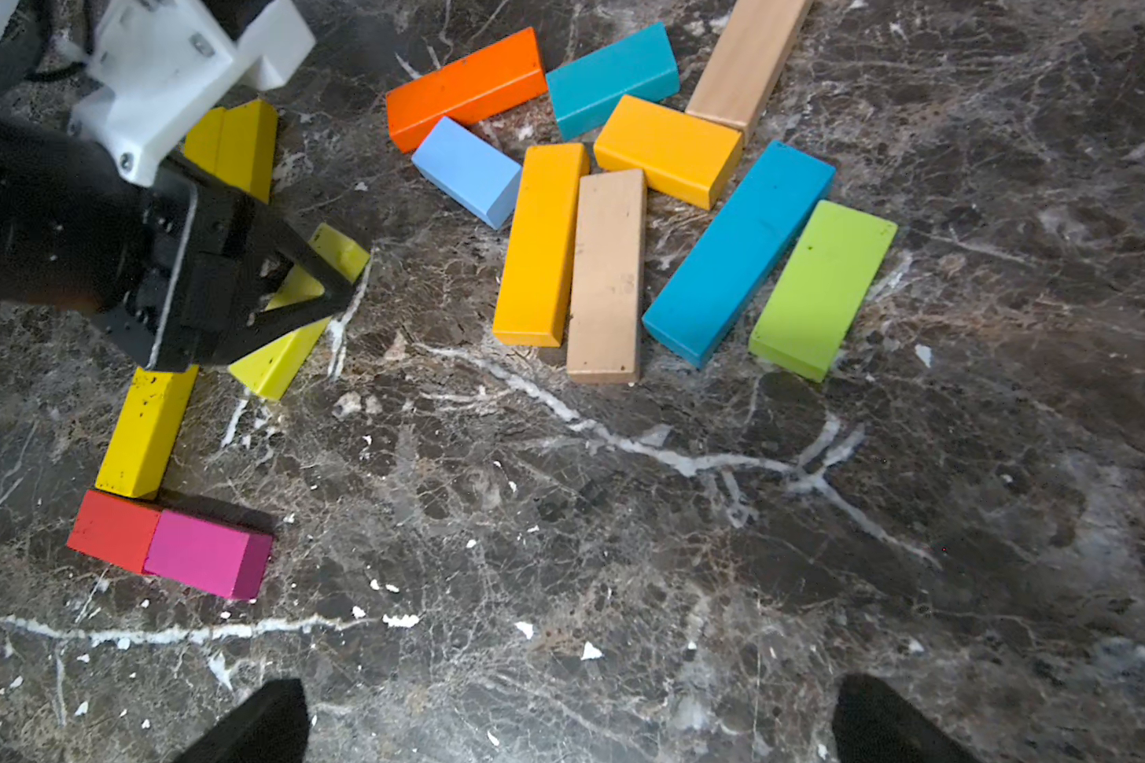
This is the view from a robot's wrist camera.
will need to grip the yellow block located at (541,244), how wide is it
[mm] 31
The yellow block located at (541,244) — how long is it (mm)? 93
